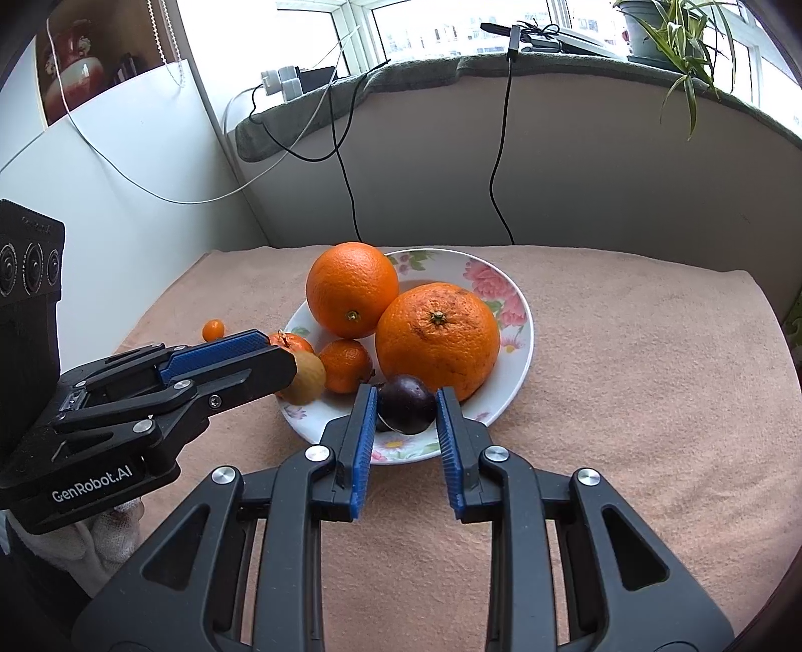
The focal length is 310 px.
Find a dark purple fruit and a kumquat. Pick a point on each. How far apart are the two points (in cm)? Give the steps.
Dark purple fruit: pixel (406, 403), depth: about 11.3 cm
Kumquat: pixel (213, 329), depth: about 29.0 cm
Offset across the image: about 20.7 cm
Depth offset = 29.0 - 11.3 = 17.7 cm
Straight-line distance = sqrt(offset across the image^2 + depth offset^2) = sqrt(20.7^2 + 17.7^2) = 27.2 cm
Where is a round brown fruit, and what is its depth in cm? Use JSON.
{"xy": [307, 380], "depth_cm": 16.9}
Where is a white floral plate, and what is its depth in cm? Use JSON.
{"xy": [524, 345], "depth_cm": 16.9}
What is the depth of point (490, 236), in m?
0.428
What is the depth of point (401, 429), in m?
0.117
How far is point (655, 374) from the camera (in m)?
0.156
